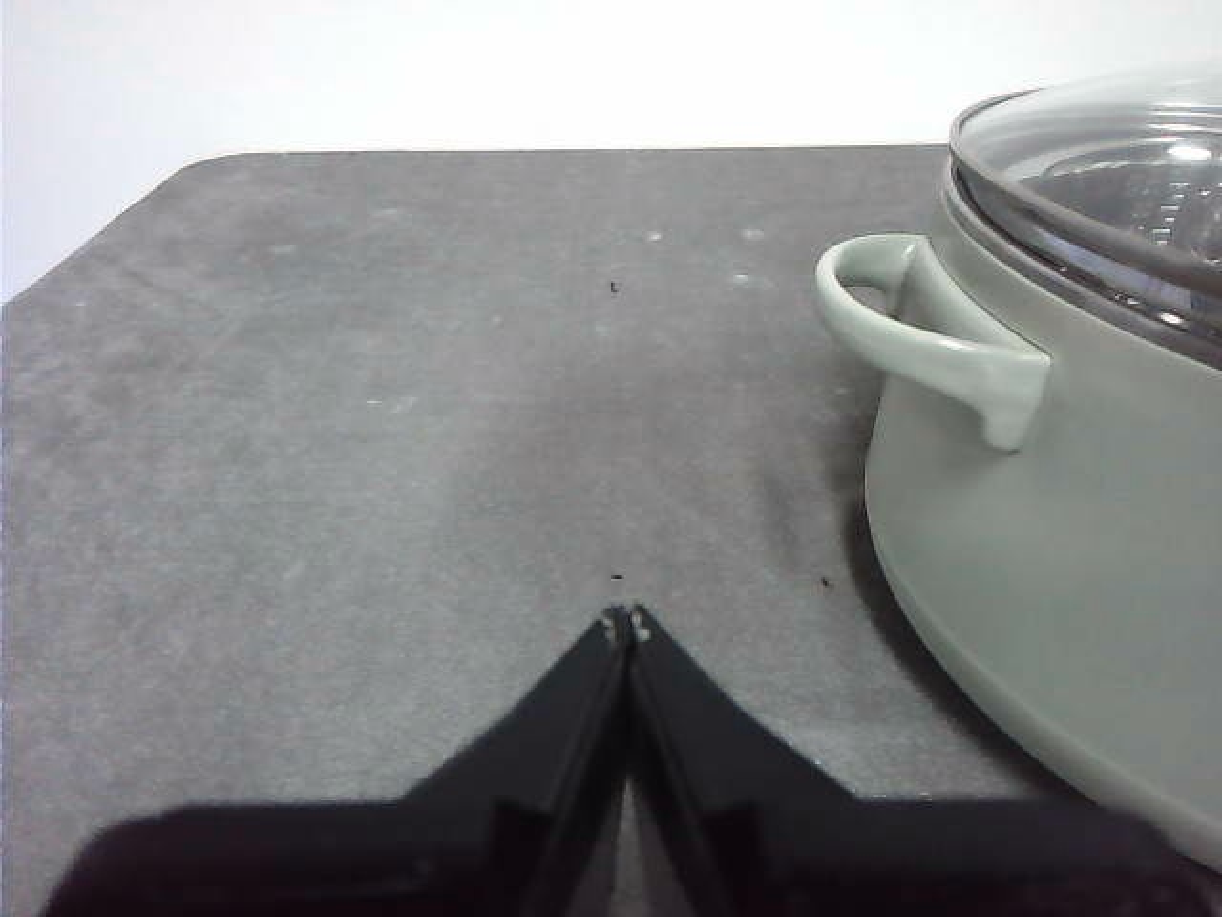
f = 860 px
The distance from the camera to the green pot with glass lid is 19.1 centimetres.
